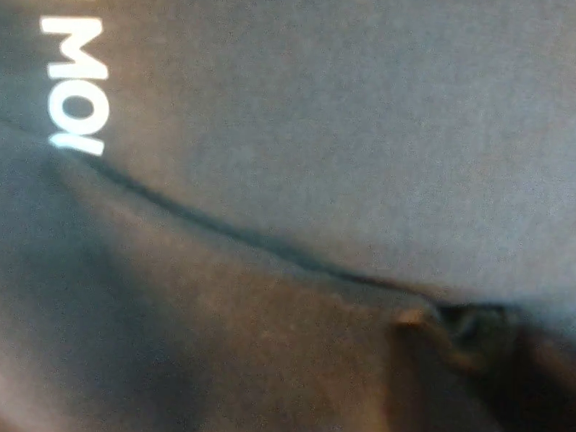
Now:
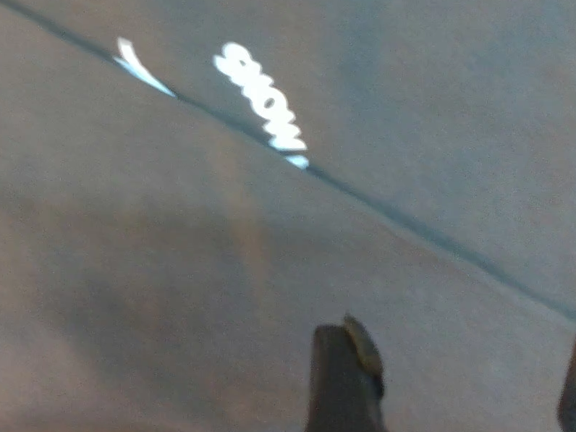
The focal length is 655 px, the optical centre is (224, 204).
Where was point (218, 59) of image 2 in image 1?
out of view
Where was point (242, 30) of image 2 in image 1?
out of view
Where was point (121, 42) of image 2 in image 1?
out of view
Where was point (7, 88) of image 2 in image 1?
out of view
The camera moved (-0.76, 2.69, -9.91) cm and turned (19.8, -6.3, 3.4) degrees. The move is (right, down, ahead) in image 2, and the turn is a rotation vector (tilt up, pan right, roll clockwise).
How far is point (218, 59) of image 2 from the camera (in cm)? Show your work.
Match in image 1: out of view, so can't triangulate
Estimated depth ~ 19.4 cm
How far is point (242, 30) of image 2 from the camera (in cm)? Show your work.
Match in image 1: out of view, so can't triangulate
Estimated depth ~ 19.3 cm
